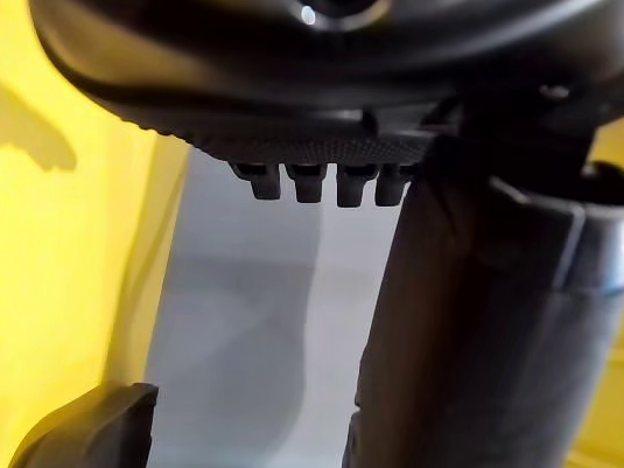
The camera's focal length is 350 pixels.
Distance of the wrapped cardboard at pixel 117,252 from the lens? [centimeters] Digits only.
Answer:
Not visible
